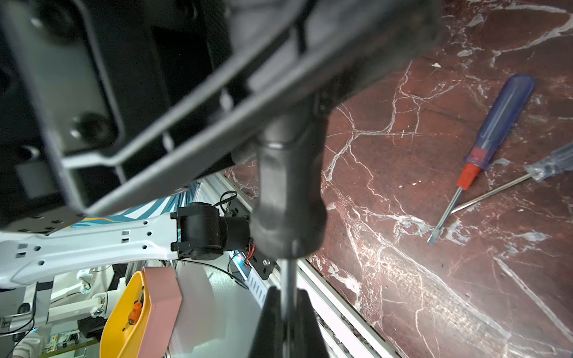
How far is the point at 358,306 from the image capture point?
290 mm

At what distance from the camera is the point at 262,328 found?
0.072 metres

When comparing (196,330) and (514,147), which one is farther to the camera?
(196,330)

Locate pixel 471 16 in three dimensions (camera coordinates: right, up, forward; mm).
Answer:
(199, 162, 230)

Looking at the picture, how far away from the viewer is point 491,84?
0.698 ft

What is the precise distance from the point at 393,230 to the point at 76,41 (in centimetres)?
29.3

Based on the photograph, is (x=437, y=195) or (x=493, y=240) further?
(x=437, y=195)

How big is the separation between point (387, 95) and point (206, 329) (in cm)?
61.2

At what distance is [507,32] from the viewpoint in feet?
0.680

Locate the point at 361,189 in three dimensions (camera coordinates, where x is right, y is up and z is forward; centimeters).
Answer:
(10.3, -1.2, 30.3)

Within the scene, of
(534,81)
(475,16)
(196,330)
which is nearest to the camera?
(534,81)

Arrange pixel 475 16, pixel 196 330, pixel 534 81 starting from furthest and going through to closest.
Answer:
pixel 196 330
pixel 475 16
pixel 534 81

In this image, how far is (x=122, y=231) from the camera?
0.336 metres

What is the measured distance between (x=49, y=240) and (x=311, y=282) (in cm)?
36.0

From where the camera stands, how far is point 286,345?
73 mm

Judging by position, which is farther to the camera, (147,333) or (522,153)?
(147,333)

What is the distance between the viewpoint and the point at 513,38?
0.669ft

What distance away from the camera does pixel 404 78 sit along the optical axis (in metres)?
0.274

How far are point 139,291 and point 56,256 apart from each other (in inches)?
19.70

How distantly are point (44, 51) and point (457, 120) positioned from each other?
0.975ft

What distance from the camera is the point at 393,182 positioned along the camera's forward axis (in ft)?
0.893

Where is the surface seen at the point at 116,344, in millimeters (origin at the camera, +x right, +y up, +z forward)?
(-520, -470, 701)

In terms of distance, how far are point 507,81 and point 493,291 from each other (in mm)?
179
